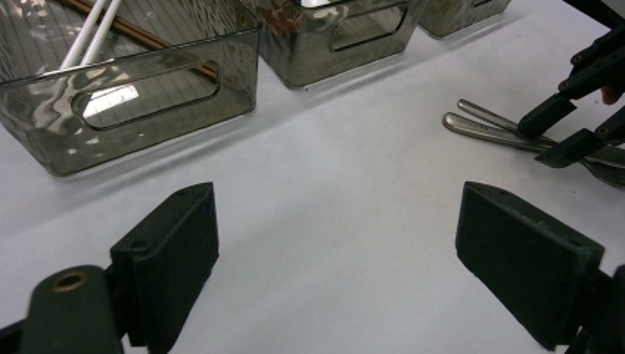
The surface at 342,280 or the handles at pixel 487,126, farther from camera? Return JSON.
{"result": "handles at pixel 487,126"}
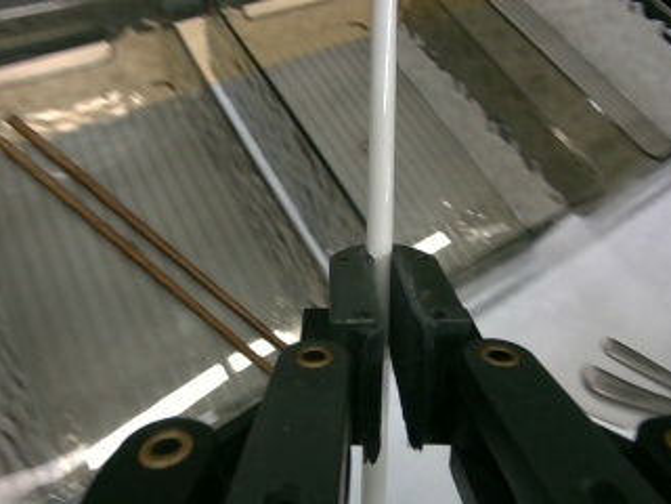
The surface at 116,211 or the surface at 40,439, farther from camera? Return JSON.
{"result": "surface at 116,211"}
